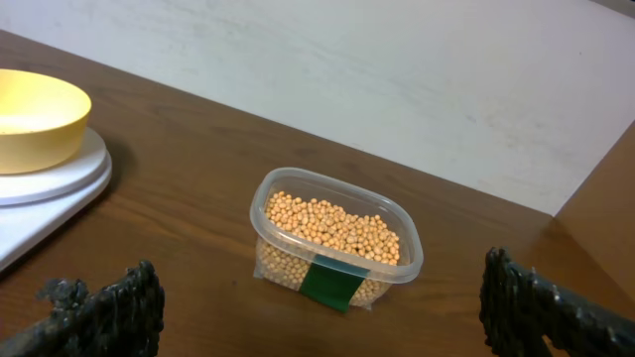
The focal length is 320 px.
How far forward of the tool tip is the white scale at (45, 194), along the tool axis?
approximately 15.8 cm
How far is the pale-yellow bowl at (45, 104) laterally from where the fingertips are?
left by 26.6 cm
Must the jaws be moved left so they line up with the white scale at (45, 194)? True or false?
true
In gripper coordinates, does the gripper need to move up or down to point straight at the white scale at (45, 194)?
down
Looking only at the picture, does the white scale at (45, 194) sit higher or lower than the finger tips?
higher
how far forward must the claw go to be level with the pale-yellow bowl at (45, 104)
approximately 24.0 cm
